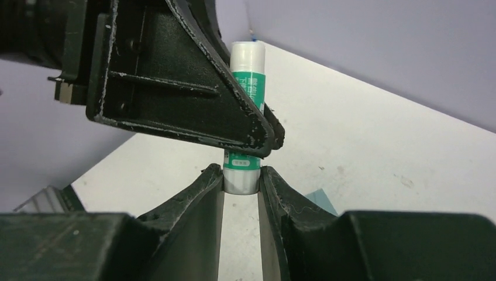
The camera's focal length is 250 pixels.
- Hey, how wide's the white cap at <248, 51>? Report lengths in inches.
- 0.6 inches.
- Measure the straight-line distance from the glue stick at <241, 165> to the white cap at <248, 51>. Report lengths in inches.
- 2.1 inches.
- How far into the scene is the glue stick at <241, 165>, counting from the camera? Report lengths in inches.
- 4.7 inches.
